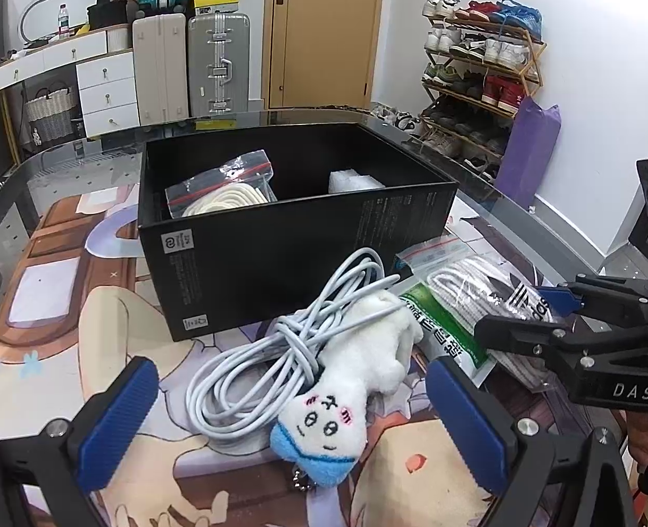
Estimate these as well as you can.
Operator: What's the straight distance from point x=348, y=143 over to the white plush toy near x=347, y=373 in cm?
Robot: 19.5 cm.
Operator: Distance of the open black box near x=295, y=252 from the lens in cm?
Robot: 15.3 cm.
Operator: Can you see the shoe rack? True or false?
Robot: True.
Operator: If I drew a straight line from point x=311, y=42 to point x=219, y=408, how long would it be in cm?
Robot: 251.2 cm.
